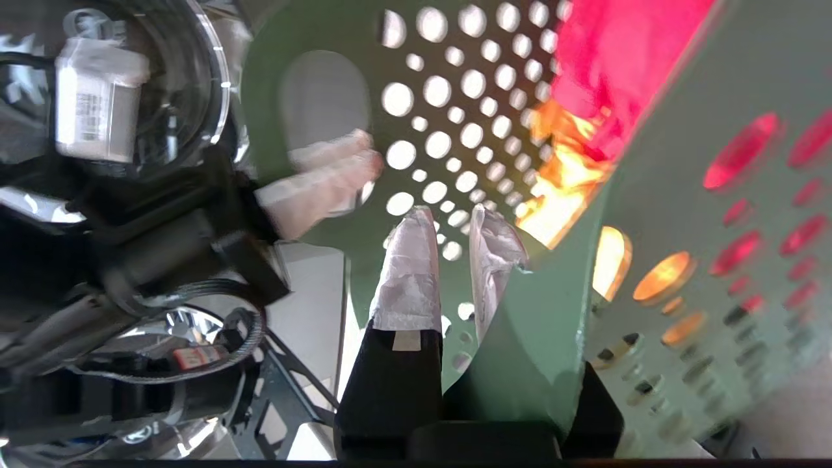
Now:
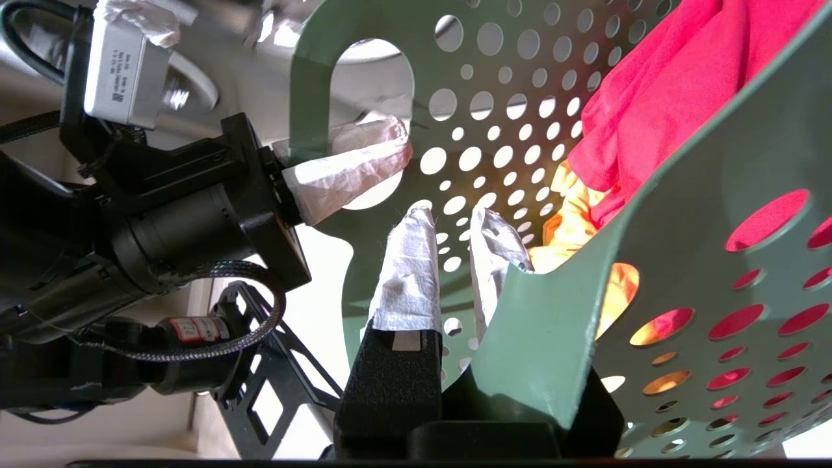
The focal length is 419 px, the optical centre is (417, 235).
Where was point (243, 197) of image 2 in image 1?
moved
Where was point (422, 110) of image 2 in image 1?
moved
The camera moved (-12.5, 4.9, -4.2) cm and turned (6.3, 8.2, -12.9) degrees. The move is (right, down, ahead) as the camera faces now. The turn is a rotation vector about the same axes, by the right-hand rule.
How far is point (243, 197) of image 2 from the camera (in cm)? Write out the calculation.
In image 1: it moved, so can't triangulate
Depth ≈ 18.8 cm
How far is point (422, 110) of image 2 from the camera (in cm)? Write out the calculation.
In image 1: it moved, so can't triangulate
Depth ≈ 21.6 cm
